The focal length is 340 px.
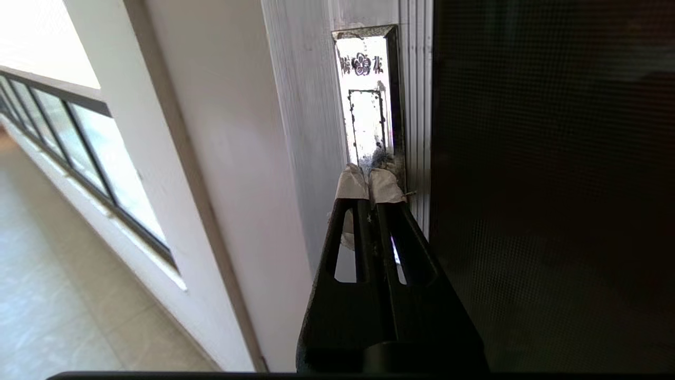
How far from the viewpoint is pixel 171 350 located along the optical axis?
1.767 m

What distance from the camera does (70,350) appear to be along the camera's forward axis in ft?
5.934

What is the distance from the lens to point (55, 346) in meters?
1.834

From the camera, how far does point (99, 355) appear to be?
5.835ft

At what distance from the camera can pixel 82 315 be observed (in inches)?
78.45

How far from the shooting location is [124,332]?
1.890 metres

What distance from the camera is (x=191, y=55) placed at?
20.53 inches

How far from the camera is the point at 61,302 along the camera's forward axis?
81.40 inches

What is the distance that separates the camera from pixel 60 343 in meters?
1.845
